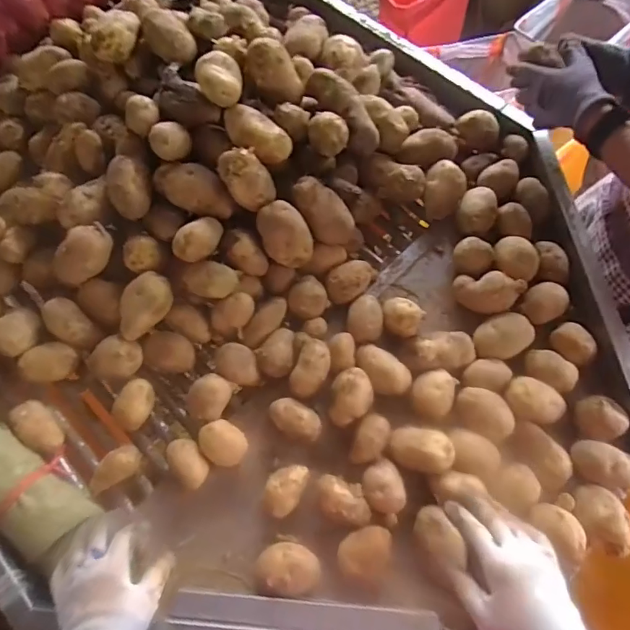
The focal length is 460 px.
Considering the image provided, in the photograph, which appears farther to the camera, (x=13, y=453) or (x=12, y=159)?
(x=12, y=159)

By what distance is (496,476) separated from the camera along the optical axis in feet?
1.82

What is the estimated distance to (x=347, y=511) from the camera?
546 mm

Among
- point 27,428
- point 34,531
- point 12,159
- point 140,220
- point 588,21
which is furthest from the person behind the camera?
point 588,21

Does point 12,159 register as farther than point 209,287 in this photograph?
Yes

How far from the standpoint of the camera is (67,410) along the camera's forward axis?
64.7 centimetres

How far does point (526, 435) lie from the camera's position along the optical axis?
1.920ft

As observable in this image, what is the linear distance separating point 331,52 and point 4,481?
0.76m

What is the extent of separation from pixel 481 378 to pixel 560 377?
10.0cm

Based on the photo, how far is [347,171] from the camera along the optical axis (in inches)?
28.74

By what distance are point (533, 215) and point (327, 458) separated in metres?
0.51

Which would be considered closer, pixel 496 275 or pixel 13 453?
pixel 13 453

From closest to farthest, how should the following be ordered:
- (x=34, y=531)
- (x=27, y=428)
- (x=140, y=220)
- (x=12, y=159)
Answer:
(x=34, y=531) < (x=27, y=428) < (x=140, y=220) < (x=12, y=159)

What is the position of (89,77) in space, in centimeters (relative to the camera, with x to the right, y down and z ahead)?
(-35.4, -37.3, 71.8)

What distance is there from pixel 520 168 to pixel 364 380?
48.4 centimetres

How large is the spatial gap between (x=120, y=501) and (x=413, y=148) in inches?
26.29

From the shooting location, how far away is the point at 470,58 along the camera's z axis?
1232 millimetres

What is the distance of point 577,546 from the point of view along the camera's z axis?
50.9cm

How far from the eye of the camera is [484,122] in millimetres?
780

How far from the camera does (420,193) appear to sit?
73.8 cm

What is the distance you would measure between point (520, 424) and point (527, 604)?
0.768 feet

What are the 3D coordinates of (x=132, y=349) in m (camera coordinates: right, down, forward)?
(-0.245, 0.046, 0.613)

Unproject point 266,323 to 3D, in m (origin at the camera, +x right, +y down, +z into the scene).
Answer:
(-0.069, 0.012, 0.649)
